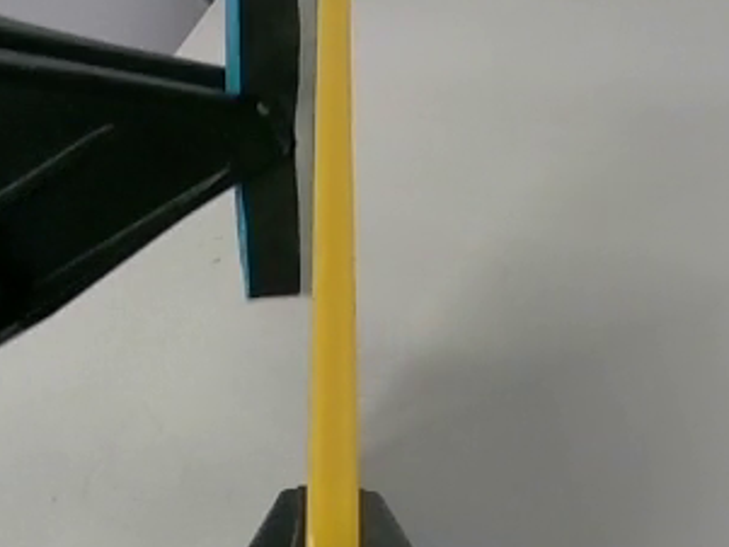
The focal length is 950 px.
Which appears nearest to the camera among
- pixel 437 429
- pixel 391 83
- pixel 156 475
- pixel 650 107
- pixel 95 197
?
pixel 95 197

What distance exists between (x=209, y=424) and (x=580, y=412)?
0.725ft

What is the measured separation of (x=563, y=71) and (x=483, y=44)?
7.5 centimetres

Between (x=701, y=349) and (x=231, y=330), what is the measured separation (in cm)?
28.3

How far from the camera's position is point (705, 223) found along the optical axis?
413 millimetres

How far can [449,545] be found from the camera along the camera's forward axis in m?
0.383

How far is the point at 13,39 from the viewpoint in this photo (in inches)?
8.82

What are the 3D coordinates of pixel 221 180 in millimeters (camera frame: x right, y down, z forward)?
(-32, -20, 216)

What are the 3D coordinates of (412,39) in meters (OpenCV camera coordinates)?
(0.031, -0.149, 0.641)

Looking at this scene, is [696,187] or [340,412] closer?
[340,412]

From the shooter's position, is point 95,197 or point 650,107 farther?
point 650,107

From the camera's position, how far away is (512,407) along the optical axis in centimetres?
41.0

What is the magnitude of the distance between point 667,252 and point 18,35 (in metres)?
0.287

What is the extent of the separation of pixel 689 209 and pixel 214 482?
26.9cm

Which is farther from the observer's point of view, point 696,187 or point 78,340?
point 78,340

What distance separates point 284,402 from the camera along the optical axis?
49.6cm

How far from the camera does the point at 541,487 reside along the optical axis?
1.237 ft

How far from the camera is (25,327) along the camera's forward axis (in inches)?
8.32

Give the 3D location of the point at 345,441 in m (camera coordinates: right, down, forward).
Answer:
(-0.002, 0.020, 0.109)

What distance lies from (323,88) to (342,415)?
6.7 centimetres

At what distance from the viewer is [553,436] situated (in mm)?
389

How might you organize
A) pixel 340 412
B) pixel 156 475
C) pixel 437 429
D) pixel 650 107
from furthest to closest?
pixel 156 475, pixel 650 107, pixel 437 429, pixel 340 412

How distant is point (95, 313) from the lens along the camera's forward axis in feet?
2.204
